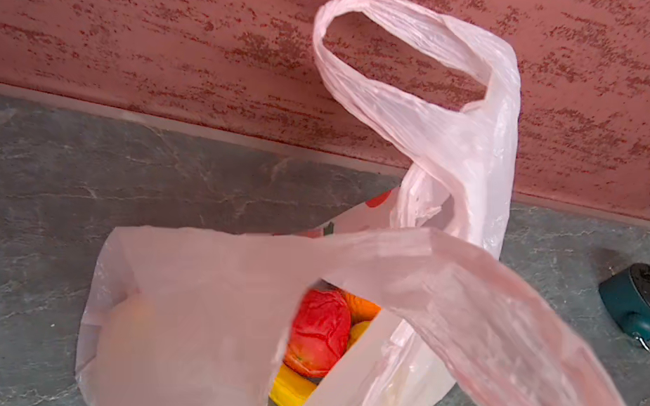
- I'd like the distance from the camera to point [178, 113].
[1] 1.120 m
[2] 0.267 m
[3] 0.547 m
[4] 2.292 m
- 3
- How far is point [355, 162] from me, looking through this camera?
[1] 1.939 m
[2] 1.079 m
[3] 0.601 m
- 3
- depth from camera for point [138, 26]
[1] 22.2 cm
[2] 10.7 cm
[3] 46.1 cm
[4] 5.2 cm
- 3
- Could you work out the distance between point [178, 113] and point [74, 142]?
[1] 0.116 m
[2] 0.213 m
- 1
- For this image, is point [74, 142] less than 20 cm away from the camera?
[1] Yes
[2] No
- 2
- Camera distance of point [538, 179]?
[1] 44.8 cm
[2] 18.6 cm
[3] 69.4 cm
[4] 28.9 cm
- 3
